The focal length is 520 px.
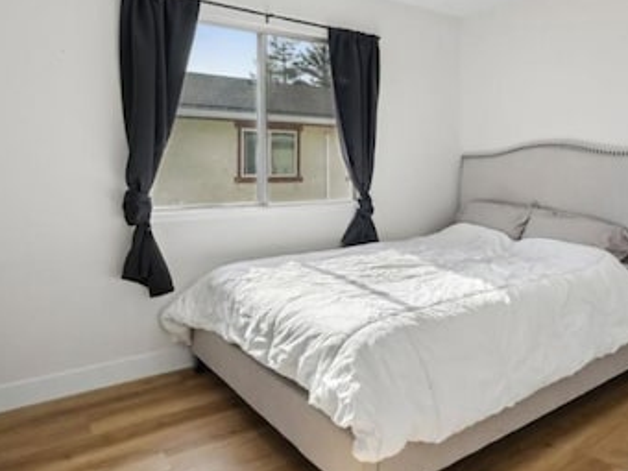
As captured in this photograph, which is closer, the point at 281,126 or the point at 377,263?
the point at 377,263

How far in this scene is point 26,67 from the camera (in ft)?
9.39

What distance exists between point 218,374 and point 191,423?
0.96 ft

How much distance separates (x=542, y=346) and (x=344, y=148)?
2.10 m

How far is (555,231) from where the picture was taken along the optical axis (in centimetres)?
325

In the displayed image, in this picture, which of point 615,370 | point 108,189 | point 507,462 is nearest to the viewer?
point 507,462

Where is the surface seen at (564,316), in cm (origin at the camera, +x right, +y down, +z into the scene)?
(118, 38, 234)

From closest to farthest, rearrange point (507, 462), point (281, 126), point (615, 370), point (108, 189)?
point (507, 462) → point (615, 370) → point (108, 189) → point (281, 126)

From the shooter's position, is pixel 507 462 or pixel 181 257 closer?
pixel 507 462

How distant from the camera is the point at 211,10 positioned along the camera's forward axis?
10.7 feet

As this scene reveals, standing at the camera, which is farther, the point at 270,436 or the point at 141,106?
the point at 141,106

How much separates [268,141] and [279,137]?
95 millimetres

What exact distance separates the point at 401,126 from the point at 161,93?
1.85m

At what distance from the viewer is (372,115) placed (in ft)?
12.6

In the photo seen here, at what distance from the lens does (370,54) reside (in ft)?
12.4

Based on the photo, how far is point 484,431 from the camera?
2092 mm

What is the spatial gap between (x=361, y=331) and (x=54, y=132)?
6.75 feet

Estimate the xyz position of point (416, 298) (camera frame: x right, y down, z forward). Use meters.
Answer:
(0.45, 0.26, 2.23)

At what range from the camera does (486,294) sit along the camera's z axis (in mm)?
2227

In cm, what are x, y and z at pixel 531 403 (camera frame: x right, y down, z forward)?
(97, 74, 227)

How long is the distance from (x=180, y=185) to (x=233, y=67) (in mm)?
857

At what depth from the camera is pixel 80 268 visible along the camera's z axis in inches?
122

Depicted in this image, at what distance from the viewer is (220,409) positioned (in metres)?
2.86
